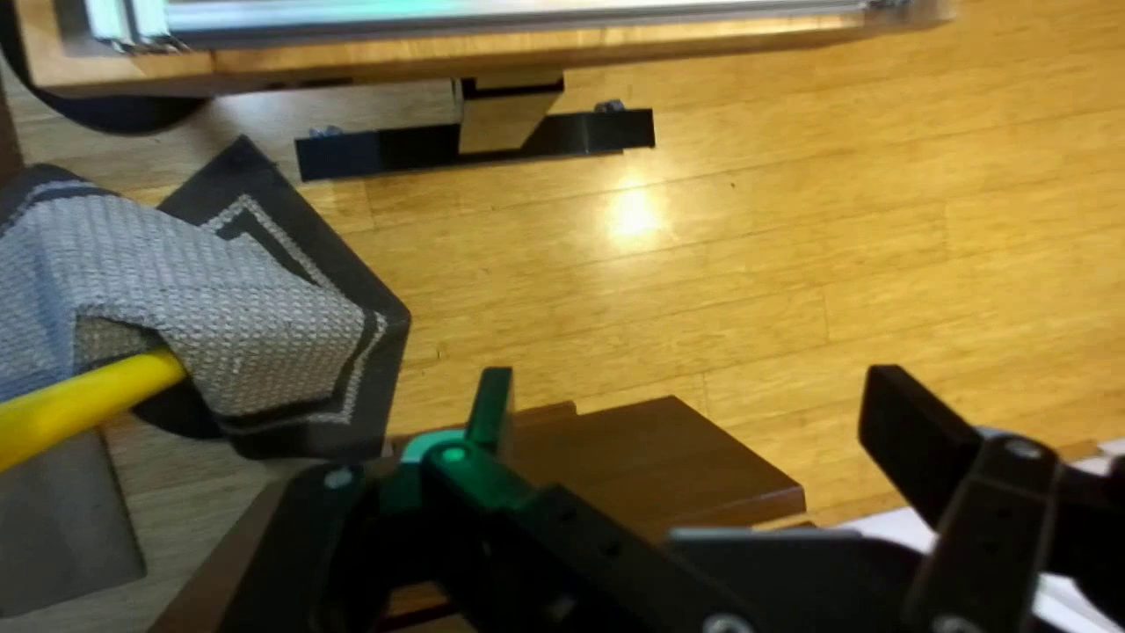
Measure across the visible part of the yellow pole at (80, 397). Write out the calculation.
True span ~ 6.2 cm
Endpoints: (71, 378), (95, 426)
Apparent span = sqrt((95 - 71)**2 + (426 - 378)**2) = 54 px
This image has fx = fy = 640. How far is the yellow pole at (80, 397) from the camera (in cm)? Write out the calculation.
Depth = focal length * true span / apparent span = 640 * 6.2 / 54 = 73.5 cm
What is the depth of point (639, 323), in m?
1.37
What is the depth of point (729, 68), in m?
1.32
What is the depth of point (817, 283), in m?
1.43
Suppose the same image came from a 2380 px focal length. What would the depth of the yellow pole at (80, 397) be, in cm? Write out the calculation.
Depth = focal length * true span / apparent span = 2380 * 6.2 / 54 = 273.3 cm
